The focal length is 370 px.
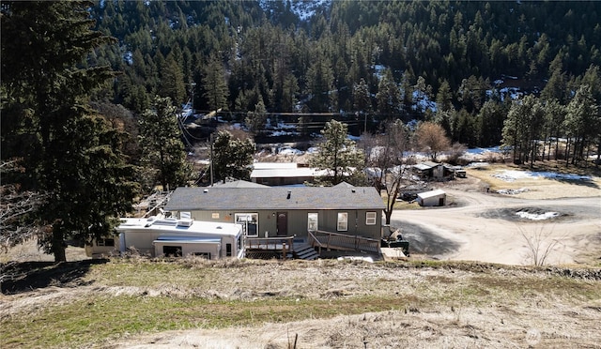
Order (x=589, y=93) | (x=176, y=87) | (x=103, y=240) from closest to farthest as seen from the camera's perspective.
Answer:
(x=103, y=240) < (x=589, y=93) < (x=176, y=87)

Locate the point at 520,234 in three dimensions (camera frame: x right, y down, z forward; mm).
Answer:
(17315, 4689, 29172)

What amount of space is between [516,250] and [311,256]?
14958mm

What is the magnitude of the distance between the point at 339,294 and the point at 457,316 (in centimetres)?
382

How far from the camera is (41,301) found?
411 inches

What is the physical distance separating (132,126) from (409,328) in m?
47.6

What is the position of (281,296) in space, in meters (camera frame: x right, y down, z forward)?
(-0.63, 4.01, 12.15)

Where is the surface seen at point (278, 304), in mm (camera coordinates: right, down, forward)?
(-679, 4001, 11414)

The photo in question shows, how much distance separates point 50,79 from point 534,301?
61.2 feet

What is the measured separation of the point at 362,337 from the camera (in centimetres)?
880

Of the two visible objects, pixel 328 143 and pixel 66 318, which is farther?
pixel 328 143

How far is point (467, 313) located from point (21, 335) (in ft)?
37.4

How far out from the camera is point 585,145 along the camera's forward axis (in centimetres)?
6431

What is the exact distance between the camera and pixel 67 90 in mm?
14023

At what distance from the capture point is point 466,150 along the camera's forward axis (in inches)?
2918

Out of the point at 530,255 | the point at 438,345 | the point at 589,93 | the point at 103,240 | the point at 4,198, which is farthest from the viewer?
the point at 589,93

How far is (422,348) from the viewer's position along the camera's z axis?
8.30 m

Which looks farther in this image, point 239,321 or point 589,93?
point 589,93

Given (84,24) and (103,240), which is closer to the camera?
(84,24)

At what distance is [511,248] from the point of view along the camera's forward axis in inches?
1020

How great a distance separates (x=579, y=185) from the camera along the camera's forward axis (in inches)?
1882

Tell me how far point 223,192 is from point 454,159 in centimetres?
5130

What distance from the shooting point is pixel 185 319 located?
9820mm
